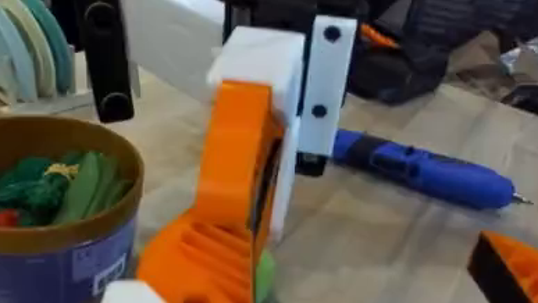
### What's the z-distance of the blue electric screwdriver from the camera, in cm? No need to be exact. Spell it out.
fifty-five centimetres

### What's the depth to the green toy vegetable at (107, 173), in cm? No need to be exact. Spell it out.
thirty-four centimetres

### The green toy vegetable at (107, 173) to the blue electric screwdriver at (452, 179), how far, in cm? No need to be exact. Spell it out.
thirty-eight centimetres

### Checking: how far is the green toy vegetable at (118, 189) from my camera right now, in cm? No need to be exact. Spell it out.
thirty-four centimetres

